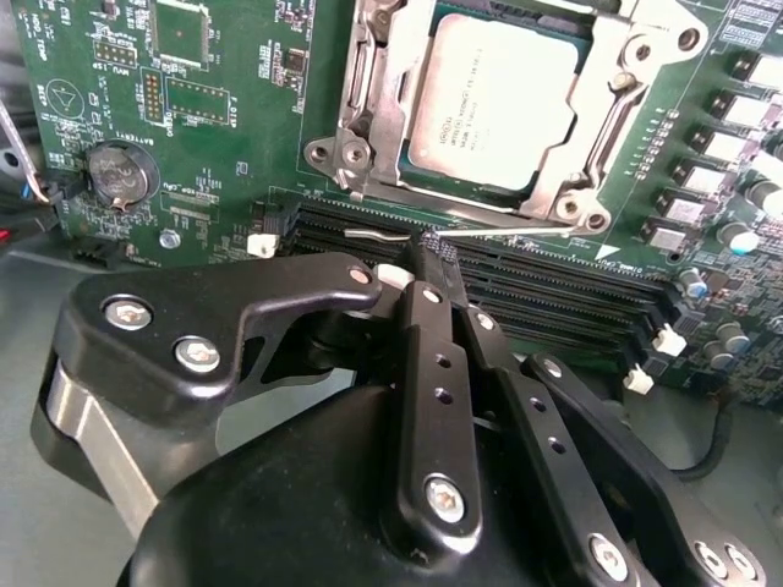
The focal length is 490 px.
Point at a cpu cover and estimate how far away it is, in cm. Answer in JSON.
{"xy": [368, 99], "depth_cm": 14.1}
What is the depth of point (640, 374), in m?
0.176
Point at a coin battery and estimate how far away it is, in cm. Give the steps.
Location: (116, 175)
Endpoints: (90, 182), (155, 164)
Span in pixels = sqrt((155 - 90)^2 + (182 - 164)^2) = 67 px
Physical span ≈ 2.3 cm
Distance = focal length * physical span / span in pixels = 490 * 2.3 / 67 = 16.8 cm
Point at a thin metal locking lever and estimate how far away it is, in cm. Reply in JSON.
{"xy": [363, 234], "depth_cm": 16.8}
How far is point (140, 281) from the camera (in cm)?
8.2
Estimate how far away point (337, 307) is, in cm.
10.7
